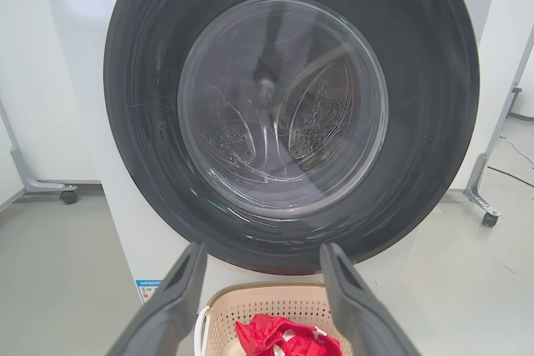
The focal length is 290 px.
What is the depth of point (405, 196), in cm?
37.6
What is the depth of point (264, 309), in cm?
57.2
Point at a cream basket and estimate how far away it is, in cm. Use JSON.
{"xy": [290, 299], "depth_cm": 57.2}
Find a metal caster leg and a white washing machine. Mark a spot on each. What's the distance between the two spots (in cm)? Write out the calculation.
Metal caster leg: at (471, 193), depth: about 110.7 cm
White washing machine: at (278, 111), depth: about 46.2 cm
Gap across the image: about 78.1 cm
Depth gap = 110.7 - 46.2 = 64.5 cm
Straight-line distance = sqrt(gap across the image^2 + depth gap^2) = sqrt(78.1^2 + 64.5^2) = 101.3 cm
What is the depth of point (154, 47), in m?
0.37
